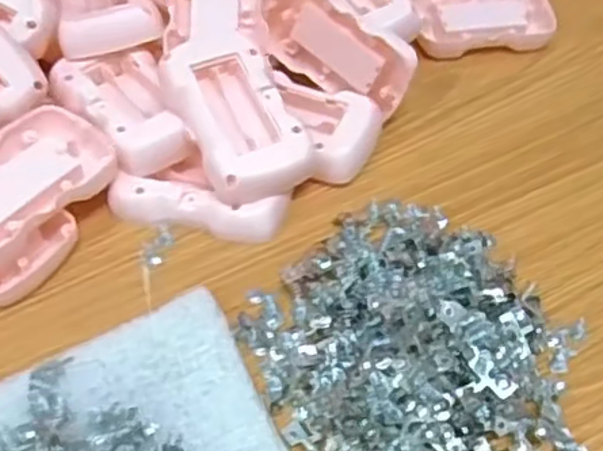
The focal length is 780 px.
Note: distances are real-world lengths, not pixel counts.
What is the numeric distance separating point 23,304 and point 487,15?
31.6 cm

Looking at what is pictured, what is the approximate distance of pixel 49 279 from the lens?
379 millimetres

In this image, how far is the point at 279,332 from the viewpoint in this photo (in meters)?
0.35

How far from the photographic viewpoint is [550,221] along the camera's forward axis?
1.295 ft

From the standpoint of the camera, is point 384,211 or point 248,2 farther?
point 248,2

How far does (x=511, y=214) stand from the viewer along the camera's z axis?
1.309 feet

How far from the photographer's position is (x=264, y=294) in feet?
1.21

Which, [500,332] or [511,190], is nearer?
[500,332]

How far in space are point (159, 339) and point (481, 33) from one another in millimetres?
266

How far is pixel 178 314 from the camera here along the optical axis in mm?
355

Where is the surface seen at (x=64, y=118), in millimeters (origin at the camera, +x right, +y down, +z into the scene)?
(-116, -53, 405)

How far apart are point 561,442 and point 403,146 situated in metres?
0.18

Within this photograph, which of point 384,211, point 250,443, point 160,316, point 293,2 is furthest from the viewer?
point 293,2

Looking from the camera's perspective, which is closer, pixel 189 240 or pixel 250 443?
pixel 250 443

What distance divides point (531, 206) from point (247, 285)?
6.10 inches

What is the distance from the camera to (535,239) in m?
0.39

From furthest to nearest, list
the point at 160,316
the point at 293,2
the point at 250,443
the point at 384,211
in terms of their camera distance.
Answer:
the point at 293,2 → the point at 384,211 → the point at 160,316 → the point at 250,443

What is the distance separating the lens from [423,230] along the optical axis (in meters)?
0.38

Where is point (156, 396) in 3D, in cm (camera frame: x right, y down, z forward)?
(-5.9, 7.0, 32.9)

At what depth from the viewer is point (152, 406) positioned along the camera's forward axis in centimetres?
32.5

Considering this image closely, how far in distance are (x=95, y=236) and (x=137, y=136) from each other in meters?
0.05

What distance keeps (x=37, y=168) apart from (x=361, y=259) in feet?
0.52

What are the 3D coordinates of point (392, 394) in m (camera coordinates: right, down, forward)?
(0.037, 0.069, 0.313)
